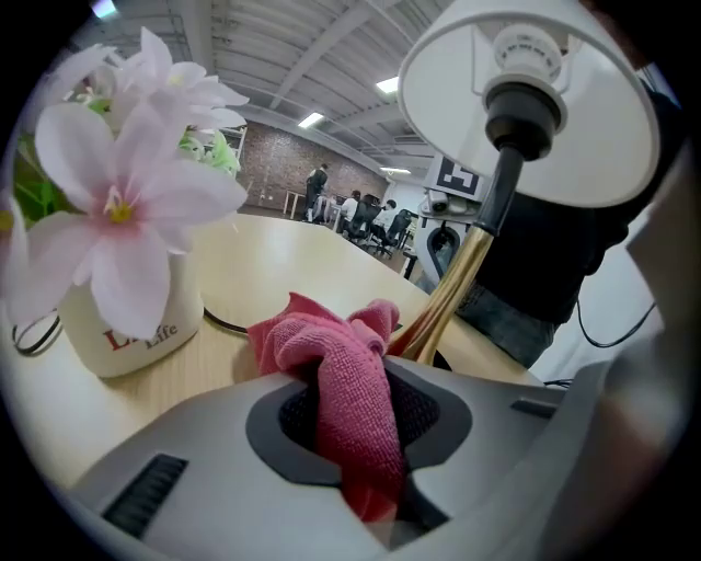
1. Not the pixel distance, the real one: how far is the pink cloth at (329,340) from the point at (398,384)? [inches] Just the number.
1.6
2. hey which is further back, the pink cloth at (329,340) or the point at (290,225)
point at (290,225)
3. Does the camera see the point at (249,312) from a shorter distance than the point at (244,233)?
Yep.
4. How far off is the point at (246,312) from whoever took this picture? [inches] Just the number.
6.6
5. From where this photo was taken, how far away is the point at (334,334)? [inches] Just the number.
3.3
